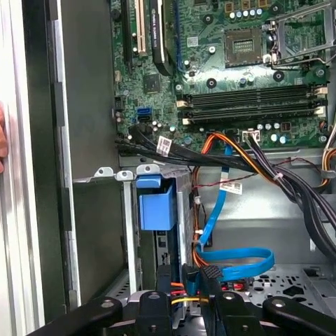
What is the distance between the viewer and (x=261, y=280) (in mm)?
318

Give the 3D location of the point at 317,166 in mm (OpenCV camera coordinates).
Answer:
(170, -2, 314)

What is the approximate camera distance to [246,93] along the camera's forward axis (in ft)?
1.032

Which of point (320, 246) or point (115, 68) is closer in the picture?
point (320, 246)

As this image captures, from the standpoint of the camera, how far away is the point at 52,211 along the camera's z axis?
0.199m

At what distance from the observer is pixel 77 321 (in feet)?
0.312

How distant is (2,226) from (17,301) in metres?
0.115

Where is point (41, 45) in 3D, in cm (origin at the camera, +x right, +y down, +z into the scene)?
(-9.0, -8.7, 19.7)

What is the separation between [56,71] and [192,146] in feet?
0.583

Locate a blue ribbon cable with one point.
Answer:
(239,271)

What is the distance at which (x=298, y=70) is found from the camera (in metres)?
0.309

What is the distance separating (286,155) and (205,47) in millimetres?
159

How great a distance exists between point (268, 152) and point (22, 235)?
36.2cm

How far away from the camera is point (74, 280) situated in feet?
0.671

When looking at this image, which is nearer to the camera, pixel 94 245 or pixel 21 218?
pixel 94 245

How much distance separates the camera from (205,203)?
351 mm

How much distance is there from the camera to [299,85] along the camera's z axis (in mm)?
302

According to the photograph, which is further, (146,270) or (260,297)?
(260,297)
